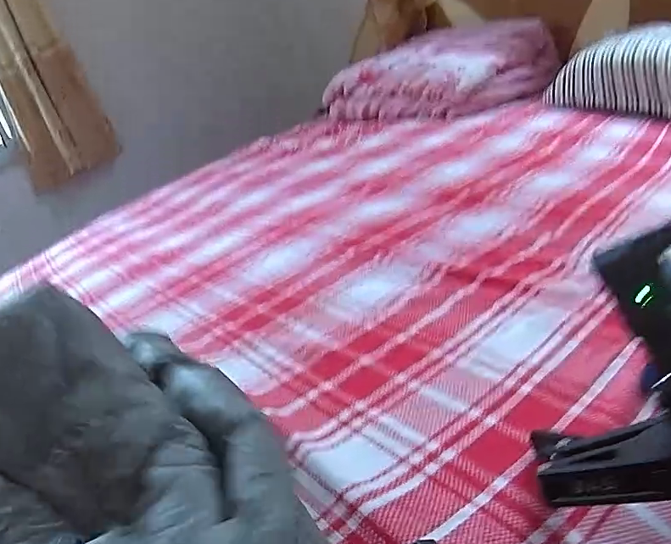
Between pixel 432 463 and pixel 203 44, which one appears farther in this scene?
pixel 203 44

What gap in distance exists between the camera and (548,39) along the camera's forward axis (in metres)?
1.258

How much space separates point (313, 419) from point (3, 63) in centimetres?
209.6

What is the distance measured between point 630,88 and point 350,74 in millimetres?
757

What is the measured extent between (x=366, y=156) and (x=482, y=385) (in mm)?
734

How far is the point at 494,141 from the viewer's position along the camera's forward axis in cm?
88.8

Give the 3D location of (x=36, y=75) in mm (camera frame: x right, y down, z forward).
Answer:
(-1117, -869, 1758)

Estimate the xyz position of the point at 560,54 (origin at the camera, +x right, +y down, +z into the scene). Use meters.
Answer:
(0.641, -0.644, 1.293)

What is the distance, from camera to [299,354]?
440 mm

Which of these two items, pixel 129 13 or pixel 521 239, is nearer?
pixel 521 239

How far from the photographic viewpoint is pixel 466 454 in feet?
0.946

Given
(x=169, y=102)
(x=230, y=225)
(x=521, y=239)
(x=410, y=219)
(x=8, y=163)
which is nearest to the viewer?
(x=521, y=239)

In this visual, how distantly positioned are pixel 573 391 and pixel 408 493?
5.15 inches

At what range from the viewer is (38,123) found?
1.812 meters

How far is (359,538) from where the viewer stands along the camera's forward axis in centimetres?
25.2

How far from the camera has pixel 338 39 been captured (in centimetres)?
212.5

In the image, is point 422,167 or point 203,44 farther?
point 203,44

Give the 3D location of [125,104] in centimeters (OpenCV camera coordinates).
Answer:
(-85.2, -76.7, 205.5)

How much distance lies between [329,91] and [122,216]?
0.696 metres

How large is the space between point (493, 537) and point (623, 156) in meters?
0.673

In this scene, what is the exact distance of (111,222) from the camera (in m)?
1.280

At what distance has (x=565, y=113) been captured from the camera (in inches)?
39.21

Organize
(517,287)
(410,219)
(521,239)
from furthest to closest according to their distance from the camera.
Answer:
(410,219)
(521,239)
(517,287)
